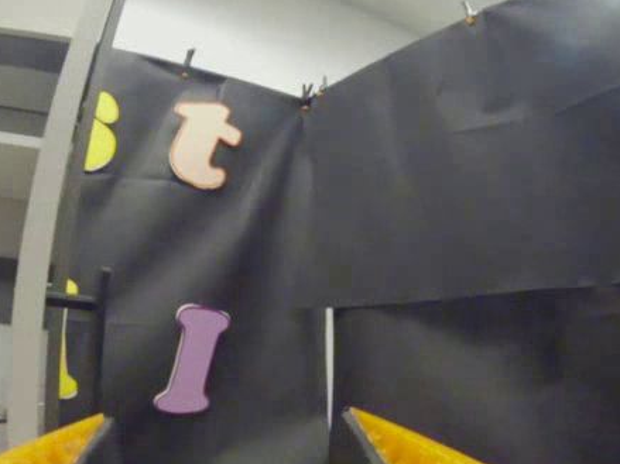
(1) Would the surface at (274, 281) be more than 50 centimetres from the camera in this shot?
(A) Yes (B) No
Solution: A
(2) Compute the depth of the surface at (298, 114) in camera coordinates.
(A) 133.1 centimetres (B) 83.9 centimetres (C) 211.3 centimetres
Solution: A
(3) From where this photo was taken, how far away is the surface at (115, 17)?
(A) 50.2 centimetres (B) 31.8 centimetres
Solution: A
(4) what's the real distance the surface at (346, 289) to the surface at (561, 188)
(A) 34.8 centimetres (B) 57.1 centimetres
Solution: B
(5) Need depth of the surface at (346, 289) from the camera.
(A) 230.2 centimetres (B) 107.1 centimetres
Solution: B
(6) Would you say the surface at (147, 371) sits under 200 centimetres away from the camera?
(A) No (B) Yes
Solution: B
